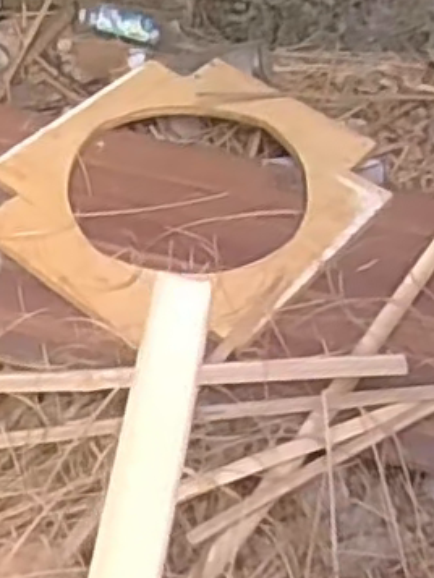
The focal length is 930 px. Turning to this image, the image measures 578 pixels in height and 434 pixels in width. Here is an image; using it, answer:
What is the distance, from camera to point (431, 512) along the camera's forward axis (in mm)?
1062

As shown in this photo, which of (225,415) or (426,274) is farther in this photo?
(426,274)

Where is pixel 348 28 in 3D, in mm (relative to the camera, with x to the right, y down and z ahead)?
(223, -441, 1546)

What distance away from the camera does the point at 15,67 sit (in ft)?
4.858

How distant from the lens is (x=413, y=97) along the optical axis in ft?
4.807

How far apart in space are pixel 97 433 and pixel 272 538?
21.6cm

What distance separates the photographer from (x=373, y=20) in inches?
60.76

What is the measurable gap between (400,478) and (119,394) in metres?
0.318

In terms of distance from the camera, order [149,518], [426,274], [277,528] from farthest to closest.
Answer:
[426,274] → [277,528] → [149,518]

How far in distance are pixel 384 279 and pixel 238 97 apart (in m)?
0.355

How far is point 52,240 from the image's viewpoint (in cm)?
118.1

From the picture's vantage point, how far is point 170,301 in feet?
1.065

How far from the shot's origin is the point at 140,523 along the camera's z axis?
0.997 feet

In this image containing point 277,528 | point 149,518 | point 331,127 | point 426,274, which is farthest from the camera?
point 331,127

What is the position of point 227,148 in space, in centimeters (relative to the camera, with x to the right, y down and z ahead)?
(1.6, -21.5, 140.2)

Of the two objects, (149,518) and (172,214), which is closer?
(149,518)

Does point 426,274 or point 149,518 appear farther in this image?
point 426,274

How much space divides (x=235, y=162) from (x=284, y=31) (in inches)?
14.55

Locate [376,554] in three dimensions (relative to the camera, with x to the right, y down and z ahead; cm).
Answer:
(16.4, 27.3, 99.3)

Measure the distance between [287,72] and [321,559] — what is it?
0.831m

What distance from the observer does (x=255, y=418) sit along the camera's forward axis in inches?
41.00

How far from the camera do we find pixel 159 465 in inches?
12.23

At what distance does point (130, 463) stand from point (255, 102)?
3.516ft
